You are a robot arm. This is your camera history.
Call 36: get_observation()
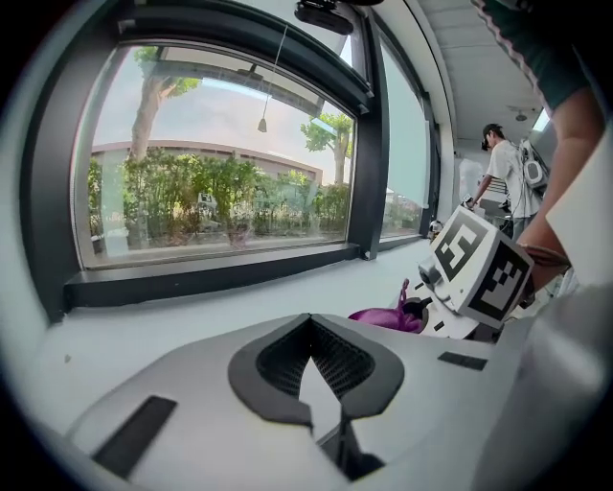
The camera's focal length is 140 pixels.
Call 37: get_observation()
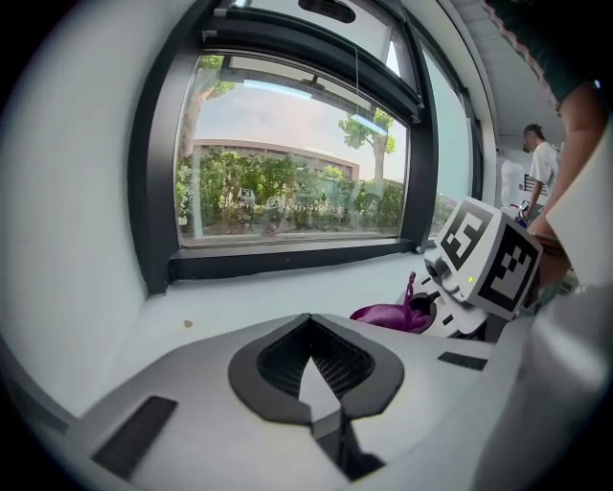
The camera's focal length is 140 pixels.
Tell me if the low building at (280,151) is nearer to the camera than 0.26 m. no
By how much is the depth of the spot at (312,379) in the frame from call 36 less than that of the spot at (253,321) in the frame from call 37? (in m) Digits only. 0.067
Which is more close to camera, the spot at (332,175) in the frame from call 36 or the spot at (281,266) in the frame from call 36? spot at (281,266) in the frame from call 36
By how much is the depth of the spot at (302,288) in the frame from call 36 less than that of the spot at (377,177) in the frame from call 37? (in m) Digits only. 0.193
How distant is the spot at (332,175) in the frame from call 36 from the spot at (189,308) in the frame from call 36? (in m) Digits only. 0.576
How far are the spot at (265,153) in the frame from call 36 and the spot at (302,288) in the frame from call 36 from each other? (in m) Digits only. 0.363
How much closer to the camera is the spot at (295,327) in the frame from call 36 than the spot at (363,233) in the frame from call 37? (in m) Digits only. 0.478
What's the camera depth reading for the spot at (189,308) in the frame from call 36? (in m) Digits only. 0.202
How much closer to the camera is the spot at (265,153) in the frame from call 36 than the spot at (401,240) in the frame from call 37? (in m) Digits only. 0.229
